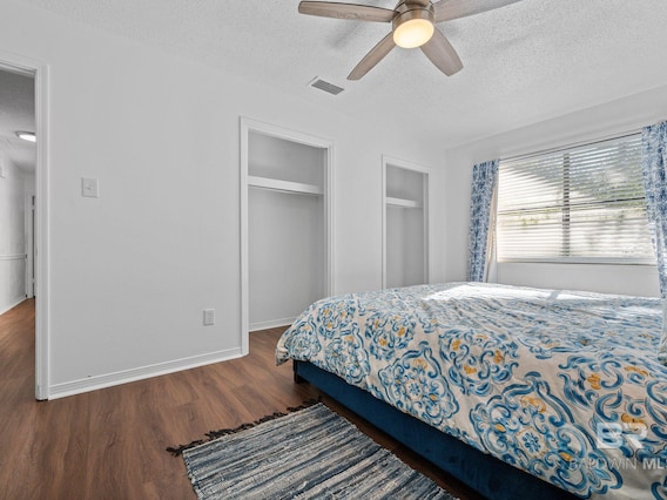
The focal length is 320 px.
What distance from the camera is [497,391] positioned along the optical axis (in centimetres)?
105

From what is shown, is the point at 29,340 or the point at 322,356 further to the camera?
the point at 29,340

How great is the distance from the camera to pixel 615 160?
3159mm

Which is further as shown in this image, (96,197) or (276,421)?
(96,197)

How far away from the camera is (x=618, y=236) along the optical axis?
3.14 m

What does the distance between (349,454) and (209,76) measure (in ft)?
9.43

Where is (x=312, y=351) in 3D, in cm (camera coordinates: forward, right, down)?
(190, -12, 60)

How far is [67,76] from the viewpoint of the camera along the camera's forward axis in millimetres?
2104

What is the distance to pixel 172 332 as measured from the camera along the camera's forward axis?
2471 millimetres

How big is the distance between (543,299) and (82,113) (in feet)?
10.5

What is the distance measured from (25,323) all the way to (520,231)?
6.11 m

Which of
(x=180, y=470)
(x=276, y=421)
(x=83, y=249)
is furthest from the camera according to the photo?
(x=83, y=249)

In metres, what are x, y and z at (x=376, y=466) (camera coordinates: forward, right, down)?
(1.36, 0.18, 0.92)

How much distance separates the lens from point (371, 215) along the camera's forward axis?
3761mm

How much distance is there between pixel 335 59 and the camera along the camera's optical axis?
8.41ft

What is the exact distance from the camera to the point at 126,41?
232 cm

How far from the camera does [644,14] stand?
79.7 inches

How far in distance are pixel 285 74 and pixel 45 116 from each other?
5.65 ft

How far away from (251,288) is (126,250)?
64.2 inches

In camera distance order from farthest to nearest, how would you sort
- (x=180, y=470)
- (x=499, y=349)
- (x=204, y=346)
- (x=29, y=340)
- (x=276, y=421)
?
(x=29, y=340) > (x=204, y=346) > (x=276, y=421) > (x=180, y=470) > (x=499, y=349)

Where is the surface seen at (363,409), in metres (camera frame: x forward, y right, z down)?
(1.62, 0.15, 0.81)

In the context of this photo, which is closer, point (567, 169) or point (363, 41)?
point (363, 41)

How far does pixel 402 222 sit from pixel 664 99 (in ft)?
9.77
